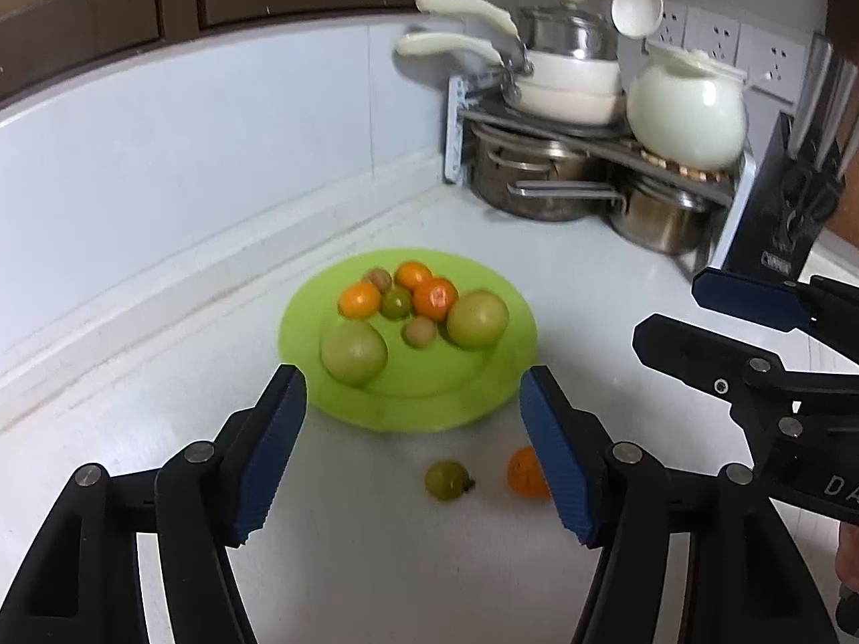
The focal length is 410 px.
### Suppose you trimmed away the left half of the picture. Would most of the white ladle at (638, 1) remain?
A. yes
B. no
A

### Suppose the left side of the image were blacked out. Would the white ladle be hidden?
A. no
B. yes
A

